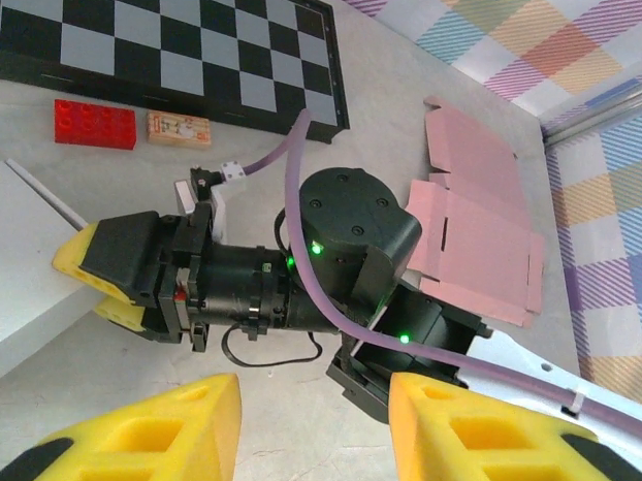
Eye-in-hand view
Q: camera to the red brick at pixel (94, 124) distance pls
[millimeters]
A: 344
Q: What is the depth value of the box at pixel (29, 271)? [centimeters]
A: 24.1
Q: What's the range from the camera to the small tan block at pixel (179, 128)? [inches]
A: 15.5
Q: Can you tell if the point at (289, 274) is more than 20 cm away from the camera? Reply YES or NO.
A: YES
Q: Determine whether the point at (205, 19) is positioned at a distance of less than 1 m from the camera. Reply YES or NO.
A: YES
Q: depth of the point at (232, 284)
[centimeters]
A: 25.3
